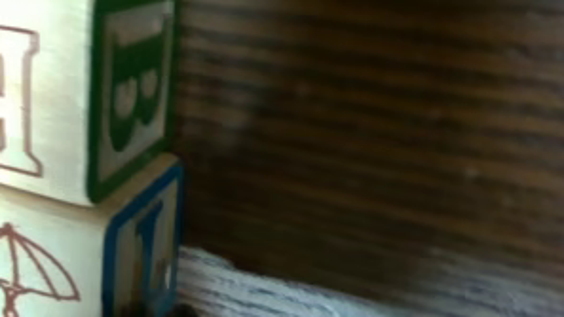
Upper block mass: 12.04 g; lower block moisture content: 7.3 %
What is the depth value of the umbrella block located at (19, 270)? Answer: 8.3 centimetres
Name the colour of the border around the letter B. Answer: green
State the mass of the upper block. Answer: 12.04 g
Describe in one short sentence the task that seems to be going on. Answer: Lettered toy blocks seem to be getting stacked.
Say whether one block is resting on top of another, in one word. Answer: Yes
